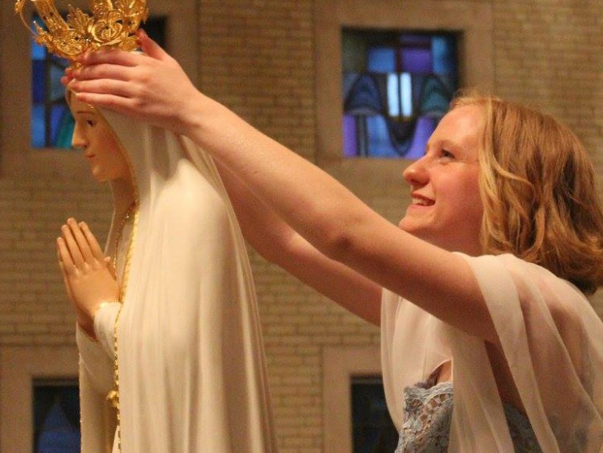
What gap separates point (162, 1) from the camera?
12882mm

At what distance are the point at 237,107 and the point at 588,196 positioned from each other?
888cm

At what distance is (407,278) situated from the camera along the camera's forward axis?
3.70 metres

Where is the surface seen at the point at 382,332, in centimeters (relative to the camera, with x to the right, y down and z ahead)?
(19, 24, 469)

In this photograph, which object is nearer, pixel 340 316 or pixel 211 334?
pixel 211 334

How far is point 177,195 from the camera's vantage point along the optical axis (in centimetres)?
410

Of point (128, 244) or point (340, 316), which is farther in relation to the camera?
point (340, 316)

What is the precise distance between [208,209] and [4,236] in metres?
8.30

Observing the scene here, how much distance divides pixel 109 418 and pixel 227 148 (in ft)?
2.95

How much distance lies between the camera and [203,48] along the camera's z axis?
12955 mm

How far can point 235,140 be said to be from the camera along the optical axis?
12.5 ft

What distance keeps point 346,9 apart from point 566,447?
32.1ft

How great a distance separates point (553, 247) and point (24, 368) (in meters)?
8.42

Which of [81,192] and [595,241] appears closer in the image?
[595,241]

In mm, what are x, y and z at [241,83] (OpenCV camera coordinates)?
(-383, -919, 13040)

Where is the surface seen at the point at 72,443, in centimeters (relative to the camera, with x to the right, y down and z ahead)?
(-139, 132, 1236)

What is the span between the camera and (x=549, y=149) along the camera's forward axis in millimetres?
4157

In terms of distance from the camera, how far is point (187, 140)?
14.0ft

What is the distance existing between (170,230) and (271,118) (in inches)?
358

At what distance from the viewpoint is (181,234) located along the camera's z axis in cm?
403

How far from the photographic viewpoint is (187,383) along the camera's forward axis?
3938 millimetres
